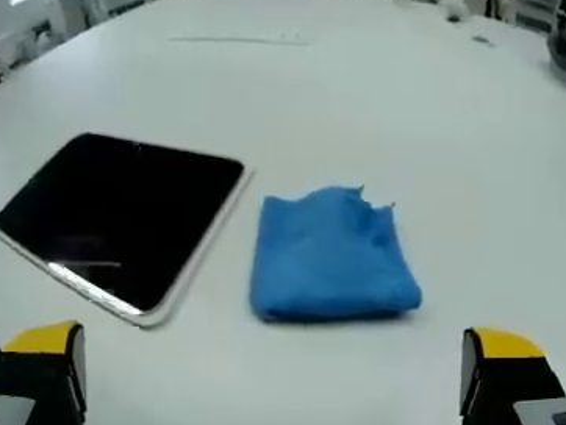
Q1. need width of the blue cleaning cloth located at (327, 263)
(A) 51 millimeters
(B) 94 millimeters
A1. (B) 94 millimeters

Q2. Depth estimate for the blue cleaning cloth located at (327, 263), please.
(A) 190 millimeters
(B) 90 millimeters
A2. (A) 190 millimeters

